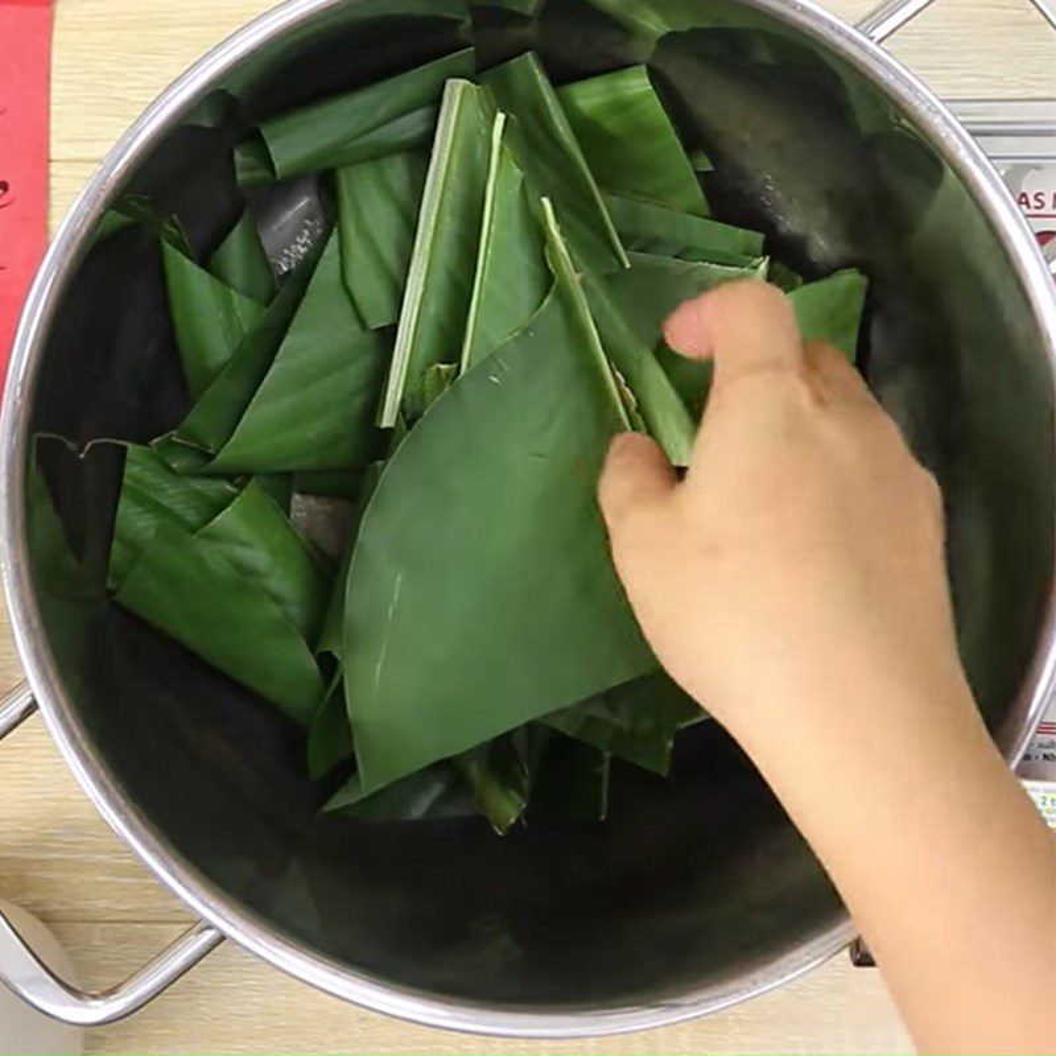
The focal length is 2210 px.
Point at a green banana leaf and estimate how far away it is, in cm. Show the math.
Position in the image: (475, 541)
Opposite edges: (420, 767), (551, 213)
Size in pixels = √((551 − 420)² + (767 − 213)²) = 569 px
Physical size ≈ 18.0 cm
Distance = focal length × physical size ÷ size in pixels = 2210 × 18.0 ÷ 569 = 69.9 cm
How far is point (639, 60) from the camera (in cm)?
73.3
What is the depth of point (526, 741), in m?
0.75
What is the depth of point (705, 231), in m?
0.76
